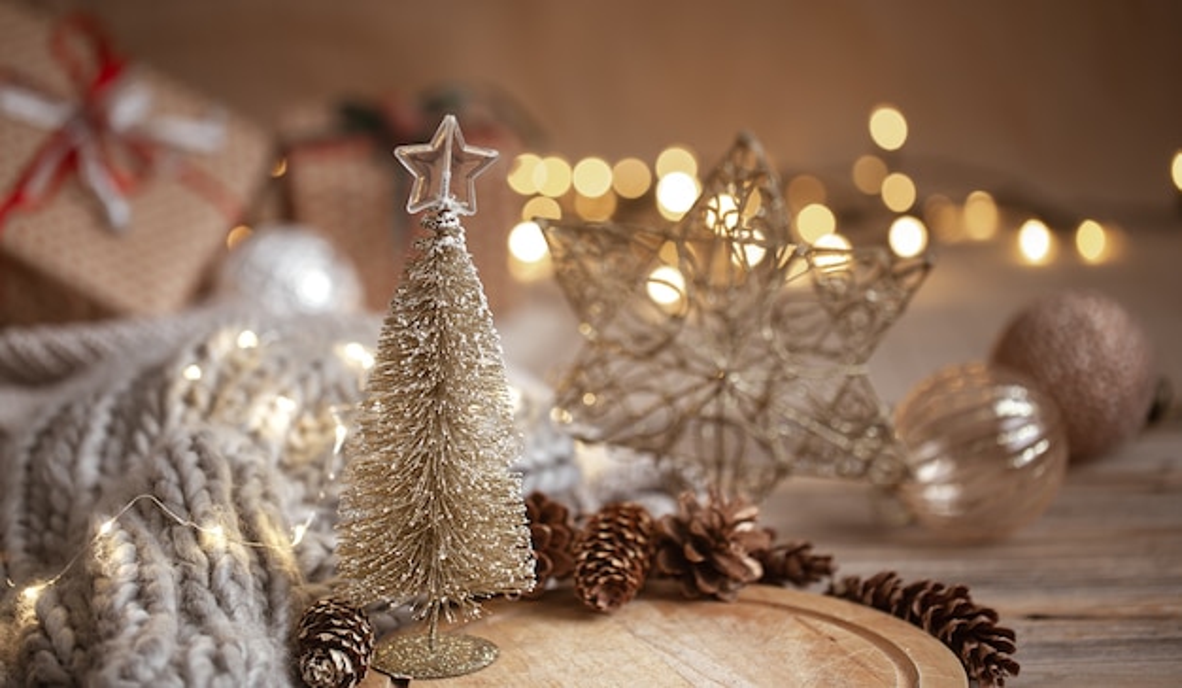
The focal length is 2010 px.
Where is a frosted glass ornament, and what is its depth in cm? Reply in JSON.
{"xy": [979, 452], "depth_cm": 87.5}
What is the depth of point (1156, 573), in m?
0.822
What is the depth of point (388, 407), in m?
0.668
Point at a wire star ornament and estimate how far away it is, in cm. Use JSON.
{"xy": [729, 337], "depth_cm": 83.0}
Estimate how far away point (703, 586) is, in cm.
73.7
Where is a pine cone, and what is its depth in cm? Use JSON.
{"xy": [710, 547], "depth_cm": 74.5}
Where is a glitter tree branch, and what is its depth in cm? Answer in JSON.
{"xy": [437, 428], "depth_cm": 66.5}
